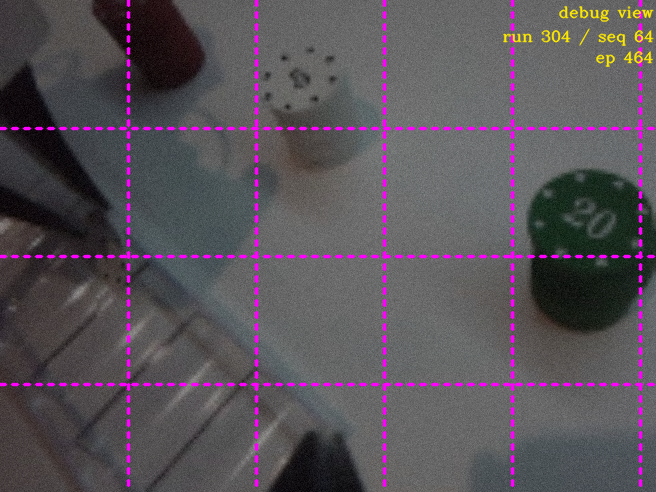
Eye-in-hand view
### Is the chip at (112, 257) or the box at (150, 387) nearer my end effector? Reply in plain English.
Closest is the box.

